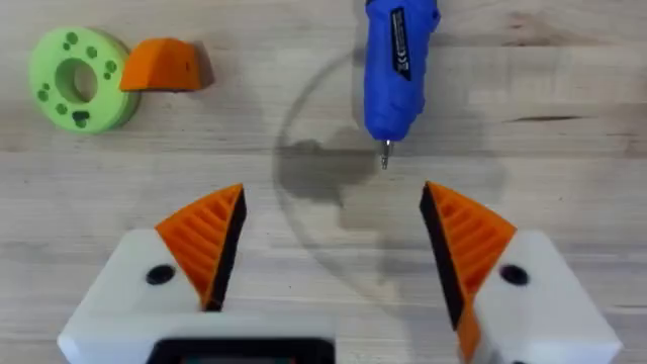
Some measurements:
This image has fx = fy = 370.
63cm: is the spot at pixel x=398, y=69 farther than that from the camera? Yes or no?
No
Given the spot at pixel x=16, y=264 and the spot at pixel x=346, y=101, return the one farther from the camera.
spot at pixel x=16, y=264
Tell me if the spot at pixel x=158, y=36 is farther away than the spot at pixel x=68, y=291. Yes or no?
No
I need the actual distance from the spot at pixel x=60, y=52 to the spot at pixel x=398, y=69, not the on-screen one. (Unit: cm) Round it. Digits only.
28
